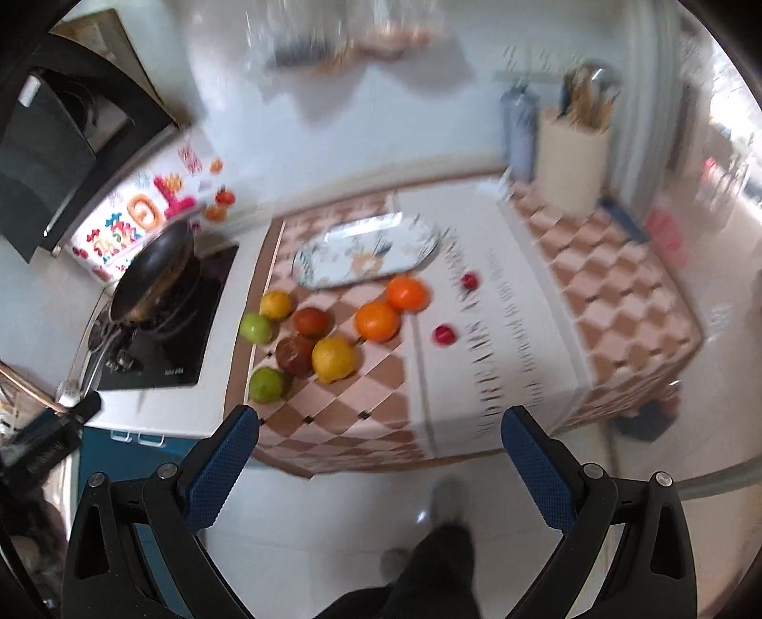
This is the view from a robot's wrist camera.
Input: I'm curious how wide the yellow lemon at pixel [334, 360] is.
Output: 2.4 inches
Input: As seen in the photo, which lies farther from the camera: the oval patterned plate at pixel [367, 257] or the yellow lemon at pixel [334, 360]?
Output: the oval patterned plate
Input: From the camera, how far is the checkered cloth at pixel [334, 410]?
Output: 15.6 inches
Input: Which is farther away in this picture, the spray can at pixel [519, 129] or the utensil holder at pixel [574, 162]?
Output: the spray can
